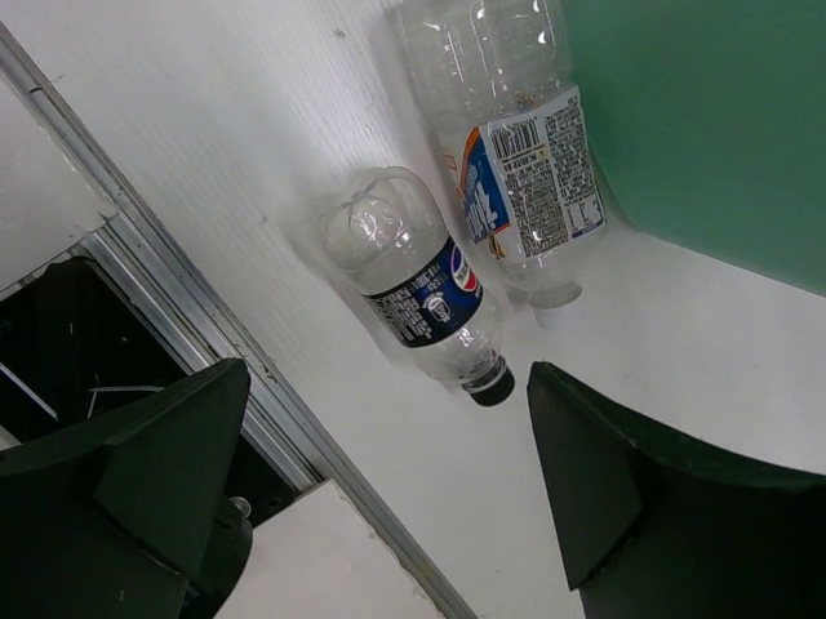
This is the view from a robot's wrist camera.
If you crop this photo from the bottom edge upward, is the black cap at pixel <500, 390> the last of the two to be cut away, compared with the bottle at pixel <385, 237>?
No
A caption banner slides in from one edge of the photo. From which edge, bottom or top, must it come to cover the bottle at pixel <385, 237> before the black cap at pixel <500, 390>?
Top
